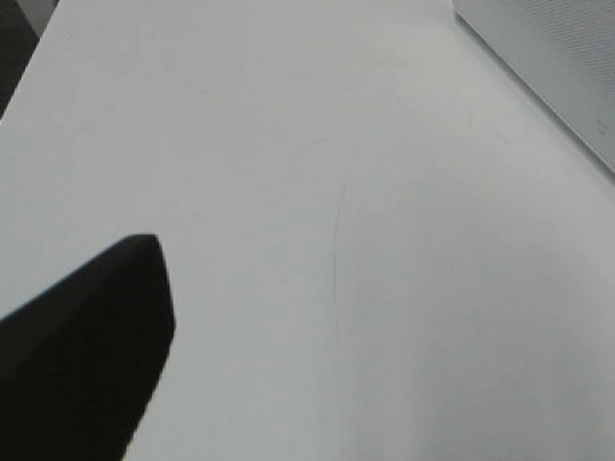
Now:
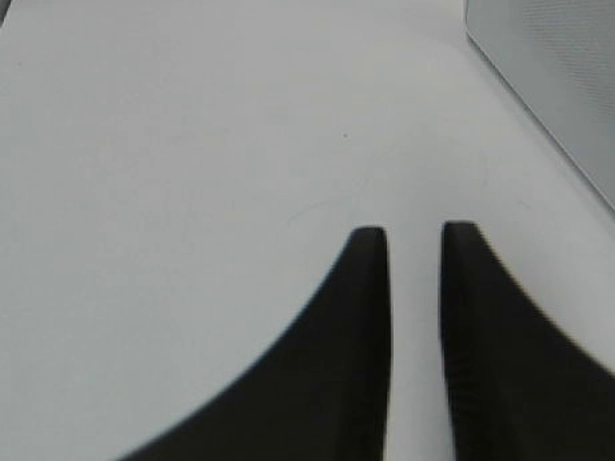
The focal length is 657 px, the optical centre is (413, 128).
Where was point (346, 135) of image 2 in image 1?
[349, 89]
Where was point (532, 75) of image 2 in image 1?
[508, 31]
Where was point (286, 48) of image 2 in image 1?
[298, 26]
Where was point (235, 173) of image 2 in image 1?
[253, 118]
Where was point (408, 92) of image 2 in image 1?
[403, 58]
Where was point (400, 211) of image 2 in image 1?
[394, 144]
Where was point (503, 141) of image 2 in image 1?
[485, 93]
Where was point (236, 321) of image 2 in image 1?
[253, 226]
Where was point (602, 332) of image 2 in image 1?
[569, 232]
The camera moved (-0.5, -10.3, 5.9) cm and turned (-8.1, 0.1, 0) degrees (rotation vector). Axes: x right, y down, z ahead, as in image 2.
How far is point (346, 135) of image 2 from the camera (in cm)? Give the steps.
Match in image 1: (349, 89)
Lens distortion: small
With the camera's turn undone = (349, 89) rotated by (8.1, -0.1, 0) degrees = (347, -6)
Parallax in y = -6 − 135 = -141 px
Pixels from centre = -6 − 128 = -134 px
Depth = (focal length × move down − pixels from centre × move ahead) / parallax = (657 × (-10.3) − (-134) × 5.9) / (-141) = (-6767.1 − (-790.6)) / (-141) = -5976.5 / (-141) = 42.4 cm
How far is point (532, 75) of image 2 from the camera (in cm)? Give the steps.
Match in image 1: (508, 31)
Lens distortion: small
With the camera's turn undone = (508, 31) rotated by (8.1, -0.1, 0) degrees = (510, -67)
Parallax in y = -67 − 75 = -142 px
Pixels from centre = -67 − 128 = -195 px
Depth = (focal length × move down − pixels from centre × move ahead) / parallax = (657 × (-10.3) − (-195) × 5.9) / (-142) = (-6767.1 − (-1150.5)) / (-142) = -5616.6 / (-142) = 39.6 cm
